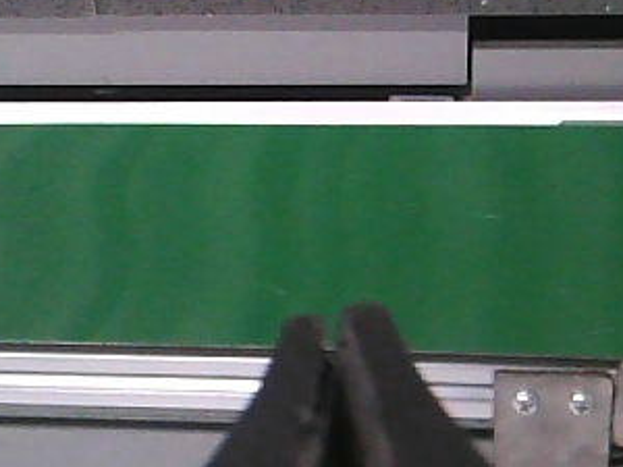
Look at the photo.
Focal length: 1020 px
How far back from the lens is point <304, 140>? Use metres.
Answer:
Around 0.424 m.
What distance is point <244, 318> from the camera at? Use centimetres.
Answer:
It's roughly 32.4 cm from the lens.
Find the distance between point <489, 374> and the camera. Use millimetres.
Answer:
Somewhere near 303 mm.
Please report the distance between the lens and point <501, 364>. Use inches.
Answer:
11.9 in, roughly.
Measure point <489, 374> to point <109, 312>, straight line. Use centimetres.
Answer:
12.0 cm
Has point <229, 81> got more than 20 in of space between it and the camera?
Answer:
yes
